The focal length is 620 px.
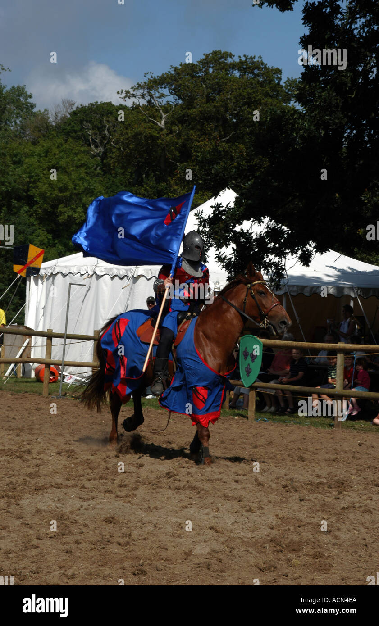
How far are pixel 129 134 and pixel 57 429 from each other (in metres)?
27.6

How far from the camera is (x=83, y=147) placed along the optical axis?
42.0m

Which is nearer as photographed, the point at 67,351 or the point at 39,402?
the point at 39,402

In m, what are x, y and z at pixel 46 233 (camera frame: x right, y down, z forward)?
(-7.58, -4.24, 32.88)

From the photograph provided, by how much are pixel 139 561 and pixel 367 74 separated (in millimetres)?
9684

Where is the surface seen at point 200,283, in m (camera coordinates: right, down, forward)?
(0.12, -0.32, 6.78)

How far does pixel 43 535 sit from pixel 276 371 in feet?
26.7

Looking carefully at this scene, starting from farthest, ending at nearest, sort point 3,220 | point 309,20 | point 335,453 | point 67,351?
point 3,220, point 67,351, point 309,20, point 335,453

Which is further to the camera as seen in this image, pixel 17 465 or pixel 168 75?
pixel 168 75

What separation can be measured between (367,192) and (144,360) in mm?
5763

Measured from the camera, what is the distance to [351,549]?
14.3 feet

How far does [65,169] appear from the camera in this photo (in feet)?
119

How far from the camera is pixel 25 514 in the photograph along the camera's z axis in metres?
4.83

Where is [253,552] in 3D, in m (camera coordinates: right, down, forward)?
(0.44, 1.62, 4.19)

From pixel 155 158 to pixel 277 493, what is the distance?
31206 mm

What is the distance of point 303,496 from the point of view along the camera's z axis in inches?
219

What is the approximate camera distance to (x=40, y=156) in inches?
1496

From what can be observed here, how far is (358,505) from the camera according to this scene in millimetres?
5387

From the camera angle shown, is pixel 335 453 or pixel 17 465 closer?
pixel 17 465

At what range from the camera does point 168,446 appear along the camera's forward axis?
7.82 meters

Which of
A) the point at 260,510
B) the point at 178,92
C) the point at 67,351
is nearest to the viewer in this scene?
the point at 260,510

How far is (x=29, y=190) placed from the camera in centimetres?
3350

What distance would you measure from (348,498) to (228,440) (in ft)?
9.93
